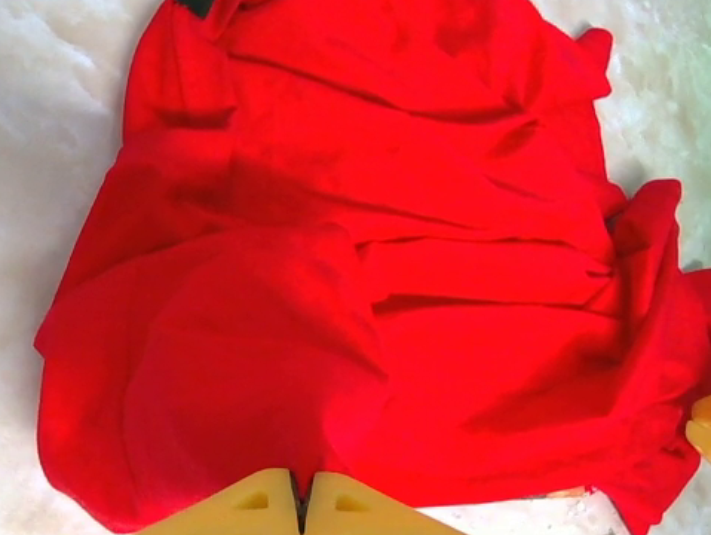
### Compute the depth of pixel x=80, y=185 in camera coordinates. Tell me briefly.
From where the picture was taken, pixel x=80, y=185 is about 249 mm away.

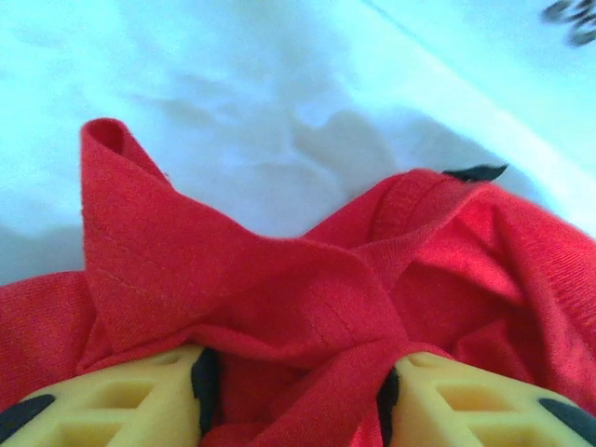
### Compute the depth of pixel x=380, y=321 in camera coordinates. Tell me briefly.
From where the picture was taken, pixel x=380, y=321 is about 85 mm away.

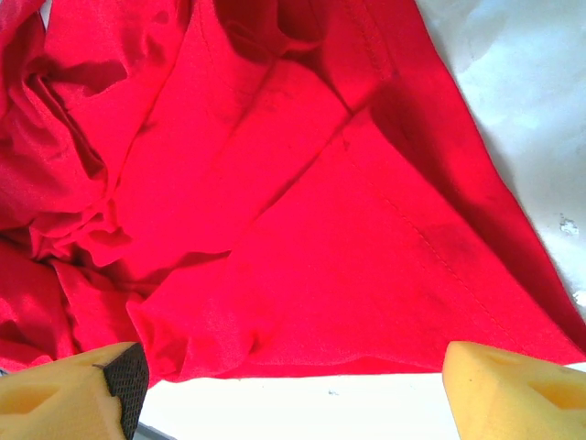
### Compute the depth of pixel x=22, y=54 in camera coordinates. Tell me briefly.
From where the picture was taken, pixel x=22, y=54 is about 212 mm away.

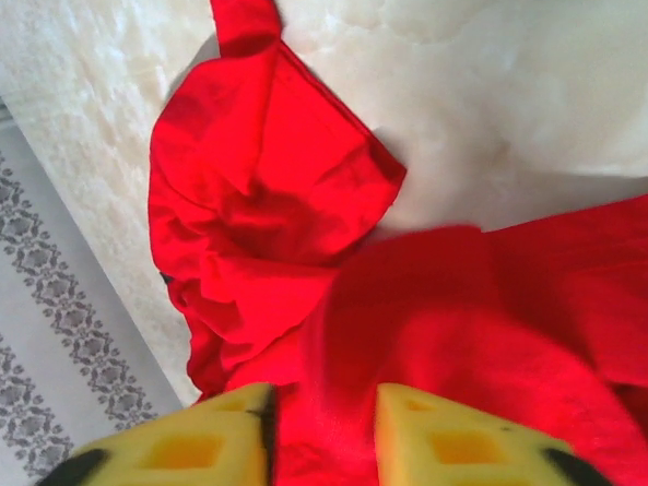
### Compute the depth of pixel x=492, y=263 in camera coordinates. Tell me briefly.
From where the picture was taken, pixel x=492, y=263 is about 166 mm away.

